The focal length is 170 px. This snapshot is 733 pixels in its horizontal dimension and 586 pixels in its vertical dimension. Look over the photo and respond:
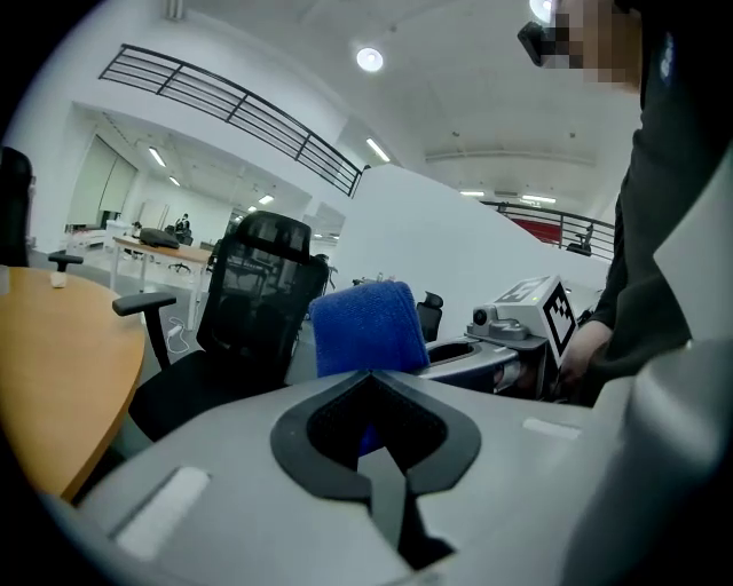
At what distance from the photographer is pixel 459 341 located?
170 mm

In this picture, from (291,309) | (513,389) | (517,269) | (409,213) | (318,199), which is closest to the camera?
(513,389)

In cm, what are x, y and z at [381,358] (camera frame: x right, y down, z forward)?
(0.8, 4.9, 11.2)

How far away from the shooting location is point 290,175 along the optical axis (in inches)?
111.79

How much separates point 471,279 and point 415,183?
205.1 cm

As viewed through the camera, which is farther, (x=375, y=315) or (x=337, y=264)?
(x=337, y=264)

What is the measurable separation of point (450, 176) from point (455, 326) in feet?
20.97

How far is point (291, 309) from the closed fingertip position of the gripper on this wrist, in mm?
691

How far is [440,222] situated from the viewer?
241.5cm

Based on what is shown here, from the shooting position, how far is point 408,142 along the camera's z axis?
4.62 m

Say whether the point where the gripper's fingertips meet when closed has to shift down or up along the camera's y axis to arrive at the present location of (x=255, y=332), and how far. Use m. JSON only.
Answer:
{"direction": "down", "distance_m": 0.143}

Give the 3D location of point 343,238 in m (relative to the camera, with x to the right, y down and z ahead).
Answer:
(-0.605, -1.104, 3.829)

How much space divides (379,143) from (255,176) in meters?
3.71

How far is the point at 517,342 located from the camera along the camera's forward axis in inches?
4.72

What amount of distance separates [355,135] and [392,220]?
3.78m

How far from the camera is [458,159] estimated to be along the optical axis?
4660mm

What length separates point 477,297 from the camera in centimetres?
194.0

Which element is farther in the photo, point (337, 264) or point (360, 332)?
point (337, 264)

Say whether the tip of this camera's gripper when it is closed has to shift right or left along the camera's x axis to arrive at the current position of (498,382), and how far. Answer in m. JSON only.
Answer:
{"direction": "right", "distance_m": 0.093}

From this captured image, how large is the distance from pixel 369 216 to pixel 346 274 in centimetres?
128.5

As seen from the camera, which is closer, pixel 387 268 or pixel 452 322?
pixel 452 322

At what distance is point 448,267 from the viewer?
2237 mm

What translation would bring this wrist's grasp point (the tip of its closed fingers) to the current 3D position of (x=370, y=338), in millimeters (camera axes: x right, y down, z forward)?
(-7, -19, 3)

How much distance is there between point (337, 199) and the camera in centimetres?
370.3

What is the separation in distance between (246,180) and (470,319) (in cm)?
513.6

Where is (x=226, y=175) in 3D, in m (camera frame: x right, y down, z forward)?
(-3.413, -2.656, 2.967)

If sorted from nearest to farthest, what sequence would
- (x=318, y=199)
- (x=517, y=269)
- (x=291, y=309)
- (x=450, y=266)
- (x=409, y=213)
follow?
(x=291, y=309), (x=517, y=269), (x=450, y=266), (x=409, y=213), (x=318, y=199)
